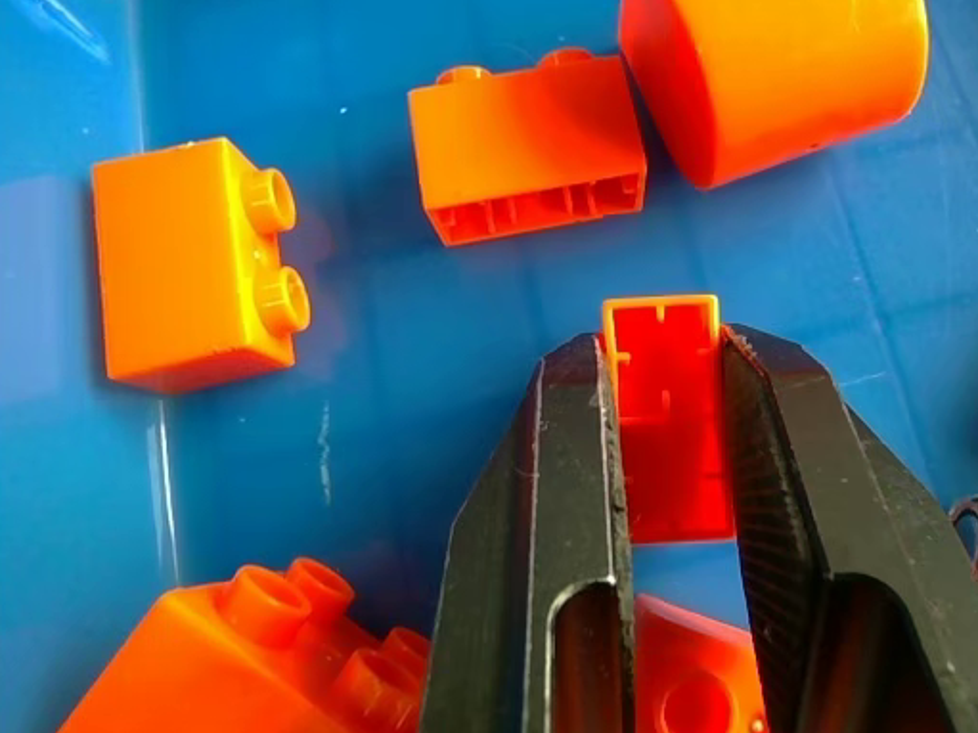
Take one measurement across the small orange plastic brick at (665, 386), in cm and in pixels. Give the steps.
Physical size ≈ 3.0 cm
Edge pixels: (660, 298), (675, 541)
Size in the image = √((675 - 660)² + (541 - 298)²) = 243 px
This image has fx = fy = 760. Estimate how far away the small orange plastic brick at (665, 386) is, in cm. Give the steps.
Depth = focal length × physical size / size in the image = 760 × 3.0 / 243 = 9.4 cm
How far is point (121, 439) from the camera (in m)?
0.097
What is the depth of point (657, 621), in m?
0.088
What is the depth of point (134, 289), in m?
0.095
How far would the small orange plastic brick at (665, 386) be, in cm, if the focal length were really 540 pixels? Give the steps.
Depth = focal length × physical size / size in the image = 540 × 3.0 / 243 = 6.7 cm
